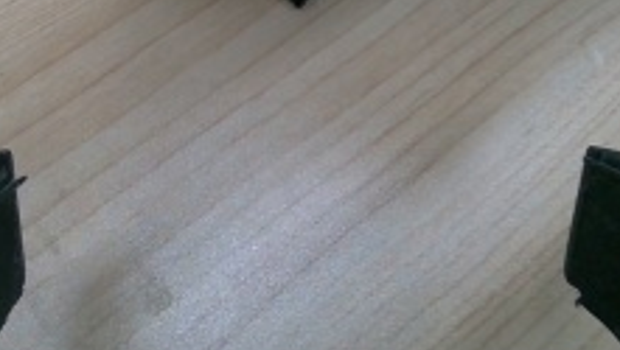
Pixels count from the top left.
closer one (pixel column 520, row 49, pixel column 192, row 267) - Pixel column 192, row 267
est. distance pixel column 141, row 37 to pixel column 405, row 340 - 91 mm
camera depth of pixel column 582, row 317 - 129 mm
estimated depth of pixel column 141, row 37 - 144 mm
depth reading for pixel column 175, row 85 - 140 mm
